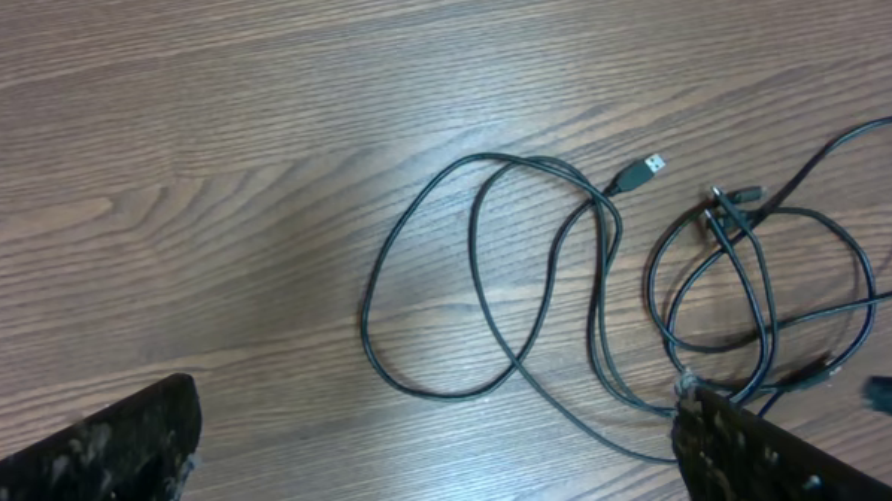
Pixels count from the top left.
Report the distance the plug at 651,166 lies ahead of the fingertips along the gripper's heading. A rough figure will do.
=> 0.28 m.
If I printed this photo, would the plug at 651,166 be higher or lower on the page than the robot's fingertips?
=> Higher.
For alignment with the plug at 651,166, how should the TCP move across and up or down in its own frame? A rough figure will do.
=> Right by 0.16 m; down by 0.04 m.
